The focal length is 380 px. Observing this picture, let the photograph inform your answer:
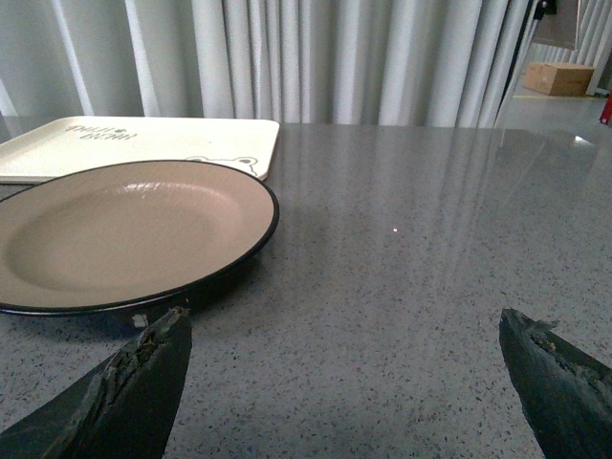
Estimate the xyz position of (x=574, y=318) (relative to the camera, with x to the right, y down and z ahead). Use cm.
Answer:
(19.1, 6.0, 26.8)

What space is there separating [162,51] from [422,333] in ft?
2.139

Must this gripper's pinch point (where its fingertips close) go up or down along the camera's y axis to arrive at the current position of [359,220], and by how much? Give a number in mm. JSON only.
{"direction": "up", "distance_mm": 37}

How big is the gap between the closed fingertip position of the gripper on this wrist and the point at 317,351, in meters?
0.146

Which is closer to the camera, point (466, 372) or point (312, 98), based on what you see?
point (466, 372)

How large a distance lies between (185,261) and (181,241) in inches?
1.07

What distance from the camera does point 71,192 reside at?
33.5 cm

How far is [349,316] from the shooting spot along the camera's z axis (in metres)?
0.266

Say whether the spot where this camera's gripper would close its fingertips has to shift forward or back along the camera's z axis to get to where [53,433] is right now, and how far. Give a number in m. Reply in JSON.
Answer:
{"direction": "back", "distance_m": 0.041}

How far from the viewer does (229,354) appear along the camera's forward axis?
0.234 m

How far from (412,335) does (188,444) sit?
0.148m

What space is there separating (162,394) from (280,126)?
64.5 centimetres

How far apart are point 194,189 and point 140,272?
10.5 centimetres

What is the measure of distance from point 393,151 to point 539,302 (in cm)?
35.7

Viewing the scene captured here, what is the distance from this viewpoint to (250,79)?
680 mm

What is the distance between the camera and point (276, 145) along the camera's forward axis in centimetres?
59.6

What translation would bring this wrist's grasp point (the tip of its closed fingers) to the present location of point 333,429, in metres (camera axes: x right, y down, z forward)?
(0.006, 0.077, 0.093)

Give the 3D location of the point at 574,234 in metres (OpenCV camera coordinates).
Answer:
(0.265, 0.000, 0.373)

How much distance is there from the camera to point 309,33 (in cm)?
63.5

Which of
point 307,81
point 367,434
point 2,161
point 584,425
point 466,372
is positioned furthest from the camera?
point 307,81

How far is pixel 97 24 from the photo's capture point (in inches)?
25.58

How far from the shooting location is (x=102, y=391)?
68 millimetres

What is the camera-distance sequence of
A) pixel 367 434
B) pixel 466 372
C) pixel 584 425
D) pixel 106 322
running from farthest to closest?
pixel 106 322
pixel 466 372
pixel 367 434
pixel 584 425

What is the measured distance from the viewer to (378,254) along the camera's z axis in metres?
0.336

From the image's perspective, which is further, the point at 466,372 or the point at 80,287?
the point at 80,287

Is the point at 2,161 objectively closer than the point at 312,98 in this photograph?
Yes

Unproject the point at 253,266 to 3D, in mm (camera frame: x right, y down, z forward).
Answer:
(-43, 27, 316)
